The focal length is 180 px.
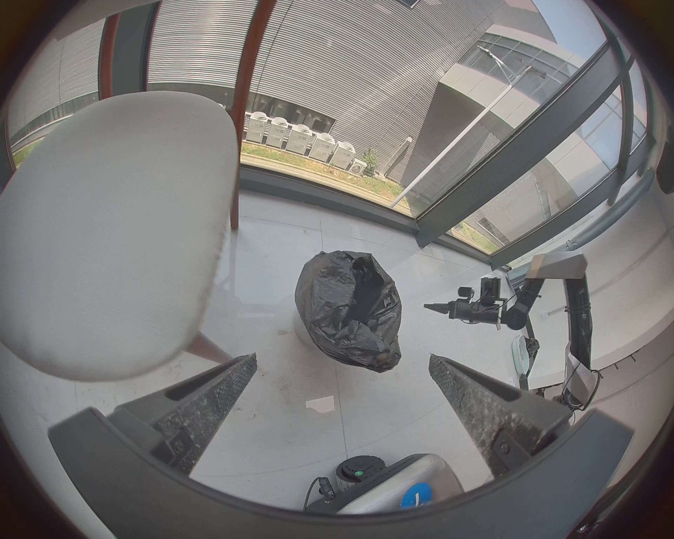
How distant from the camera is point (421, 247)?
1.019 m

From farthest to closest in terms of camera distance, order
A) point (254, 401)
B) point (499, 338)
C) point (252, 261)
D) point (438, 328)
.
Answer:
point (499, 338) → point (438, 328) → point (252, 261) → point (254, 401)

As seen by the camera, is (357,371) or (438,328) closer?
(357,371)

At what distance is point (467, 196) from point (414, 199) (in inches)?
10.59

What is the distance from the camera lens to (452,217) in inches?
31.96

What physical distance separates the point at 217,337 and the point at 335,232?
56.4 cm

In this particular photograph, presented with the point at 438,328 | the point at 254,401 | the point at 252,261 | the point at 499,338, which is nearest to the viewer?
the point at 254,401

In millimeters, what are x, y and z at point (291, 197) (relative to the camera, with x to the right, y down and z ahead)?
(-180, -289, 689)

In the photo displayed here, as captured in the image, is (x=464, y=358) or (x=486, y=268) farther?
(x=486, y=268)

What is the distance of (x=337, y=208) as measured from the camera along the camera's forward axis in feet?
2.535

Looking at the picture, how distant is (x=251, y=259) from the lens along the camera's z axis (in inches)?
20.91

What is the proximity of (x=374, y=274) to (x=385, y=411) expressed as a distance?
18.93 inches

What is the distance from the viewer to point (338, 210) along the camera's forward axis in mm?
778

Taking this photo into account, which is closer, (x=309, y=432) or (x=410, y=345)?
(x=309, y=432)

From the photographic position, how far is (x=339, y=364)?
52.1 centimetres

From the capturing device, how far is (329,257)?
0.381 m

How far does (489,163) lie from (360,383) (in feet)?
3.457

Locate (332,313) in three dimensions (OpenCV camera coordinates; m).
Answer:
(-0.007, 0.078, 0.323)

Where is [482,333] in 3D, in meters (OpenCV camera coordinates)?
(1.017, 0.444, 1.028)

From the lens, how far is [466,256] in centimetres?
137.1

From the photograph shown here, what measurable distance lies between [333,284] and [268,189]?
505mm

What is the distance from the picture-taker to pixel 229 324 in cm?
43.1

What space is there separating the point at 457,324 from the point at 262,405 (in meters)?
1.035
